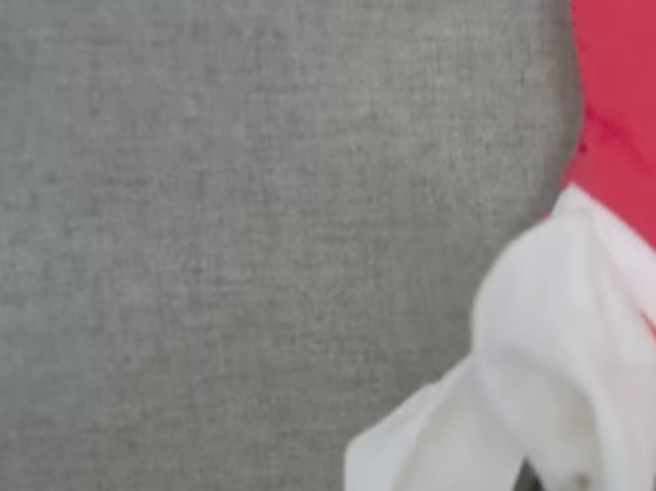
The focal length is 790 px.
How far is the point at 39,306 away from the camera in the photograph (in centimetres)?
16.2

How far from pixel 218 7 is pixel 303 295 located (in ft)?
0.178

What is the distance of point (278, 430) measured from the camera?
15.4 cm

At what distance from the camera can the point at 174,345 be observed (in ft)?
0.517

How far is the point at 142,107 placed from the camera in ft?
0.530

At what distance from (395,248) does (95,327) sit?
0.180 ft

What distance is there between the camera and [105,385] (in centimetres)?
15.9

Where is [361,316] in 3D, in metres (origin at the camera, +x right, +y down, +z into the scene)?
(0.006, 0.013, 0.152)

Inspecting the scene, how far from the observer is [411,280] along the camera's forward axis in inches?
5.95

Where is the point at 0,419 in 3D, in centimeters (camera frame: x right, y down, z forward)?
(-5.6, 3.2, 16.2)

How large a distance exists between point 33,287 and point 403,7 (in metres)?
0.083

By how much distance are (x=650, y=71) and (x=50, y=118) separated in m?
0.109

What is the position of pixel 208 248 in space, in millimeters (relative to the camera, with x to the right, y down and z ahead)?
(-20, 1, 158)

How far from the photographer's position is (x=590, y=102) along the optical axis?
14.6 centimetres

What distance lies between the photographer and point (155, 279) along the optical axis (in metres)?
0.159

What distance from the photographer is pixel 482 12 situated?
15.3 centimetres
